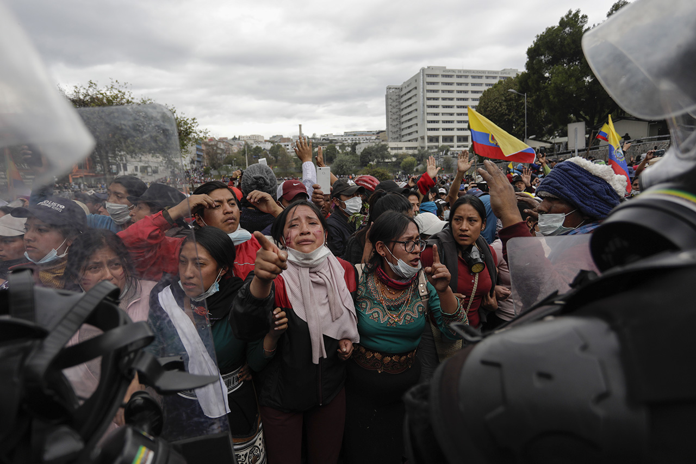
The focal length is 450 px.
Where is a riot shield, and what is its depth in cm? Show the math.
Pixel: (144, 263)
Edges: (106, 107), (206, 456)
Span in pixels = √((206 − 106)² + (456 − 107)²) = 363 px
Physical span ≈ 76.6 cm
Distance = focal length × physical span ÷ span in pixels = 450 × 76.6 ÷ 363 = 95.0 cm
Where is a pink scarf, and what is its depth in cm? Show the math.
Pixel: (322, 302)
Edges: (309, 267), (335, 339)
Span in pixels = √((335 − 309)² + (339 − 267)²) = 77 px
Physical span ≈ 26.5 cm
Distance = focal length × physical span ÷ span in pixels = 450 × 26.5 ÷ 77 = 154.9 cm
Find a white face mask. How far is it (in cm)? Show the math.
Pixel: (308, 256)
Edges: (287, 258), (330, 253)
Span in pixels = √((330 − 287)² + (258 − 253)²) = 43 px
Physical span ≈ 15.0 cm
Distance = focal length × physical span ÷ span in pixels = 450 × 15.0 ÷ 43 = 157.0 cm
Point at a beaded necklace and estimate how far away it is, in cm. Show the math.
Pixel: (394, 301)
Edges: (371, 273), (405, 315)
Span in pixels = √((405 − 371)² + (315 − 273)²) = 54 px
Physical span ≈ 20.3 cm
Distance = focal length × physical span ÷ span in pixels = 450 × 20.3 ÷ 54 = 169.2 cm
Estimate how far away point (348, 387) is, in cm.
171.5
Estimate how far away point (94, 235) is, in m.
0.929
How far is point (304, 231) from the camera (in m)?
1.623
